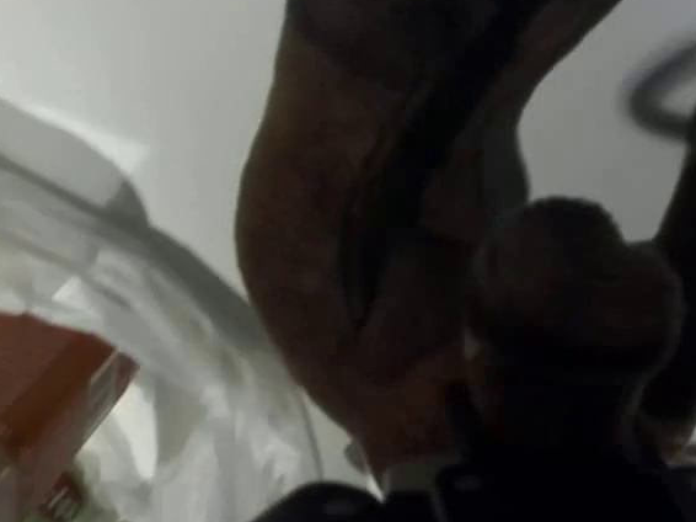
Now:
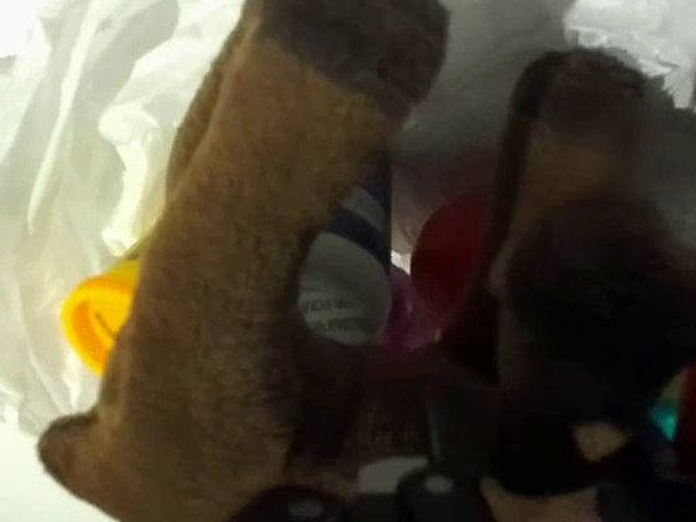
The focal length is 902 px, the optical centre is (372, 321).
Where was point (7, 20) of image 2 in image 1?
out of view
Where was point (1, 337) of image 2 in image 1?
out of view
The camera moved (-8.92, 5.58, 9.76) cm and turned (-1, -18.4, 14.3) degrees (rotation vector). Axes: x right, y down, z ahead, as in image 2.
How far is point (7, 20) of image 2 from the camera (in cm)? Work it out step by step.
In image 1: out of view, so can't triangulate
Depth by eye ≈ 28.6 cm
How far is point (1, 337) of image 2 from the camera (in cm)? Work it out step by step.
In image 1: out of view, so can't triangulate
Depth by eye ≈ 30.7 cm
